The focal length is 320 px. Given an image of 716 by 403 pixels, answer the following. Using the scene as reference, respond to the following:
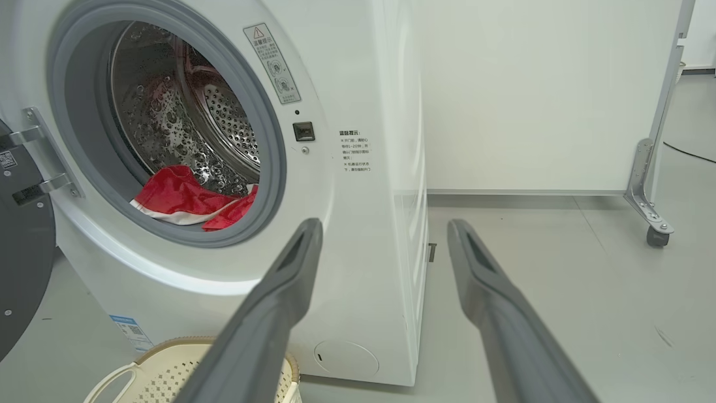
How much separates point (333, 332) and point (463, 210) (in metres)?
0.62

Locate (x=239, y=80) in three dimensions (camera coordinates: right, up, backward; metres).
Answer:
(-0.114, 0.117, -0.313)

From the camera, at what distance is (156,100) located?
1.890 ft

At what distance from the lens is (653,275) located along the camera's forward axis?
2.110ft

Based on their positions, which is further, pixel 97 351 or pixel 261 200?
pixel 97 351

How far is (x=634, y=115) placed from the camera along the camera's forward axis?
0.70 m

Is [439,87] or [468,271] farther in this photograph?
[439,87]

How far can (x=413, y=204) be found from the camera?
0.47m

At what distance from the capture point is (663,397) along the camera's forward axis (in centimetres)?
44.5

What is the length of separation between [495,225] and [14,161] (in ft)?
3.06

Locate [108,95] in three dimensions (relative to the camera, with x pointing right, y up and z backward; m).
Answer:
(-0.343, 0.145, -0.447)

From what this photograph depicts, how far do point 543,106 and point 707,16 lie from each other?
2131 millimetres

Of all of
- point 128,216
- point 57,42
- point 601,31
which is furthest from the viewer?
point 601,31

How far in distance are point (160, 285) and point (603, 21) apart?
0.95m

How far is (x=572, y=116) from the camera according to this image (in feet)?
2.41

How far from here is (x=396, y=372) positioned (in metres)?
0.49

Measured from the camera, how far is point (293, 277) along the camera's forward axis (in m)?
0.08

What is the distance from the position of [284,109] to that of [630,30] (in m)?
0.74

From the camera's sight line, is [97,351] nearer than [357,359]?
No

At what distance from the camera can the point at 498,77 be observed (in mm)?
733

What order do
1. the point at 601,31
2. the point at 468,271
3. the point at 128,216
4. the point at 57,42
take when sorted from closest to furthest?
the point at 468,271 → the point at 57,42 → the point at 128,216 → the point at 601,31

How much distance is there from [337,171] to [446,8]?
0.57 metres

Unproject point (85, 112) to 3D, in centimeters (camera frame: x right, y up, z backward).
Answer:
(-35.1, 11.5, -41.9)
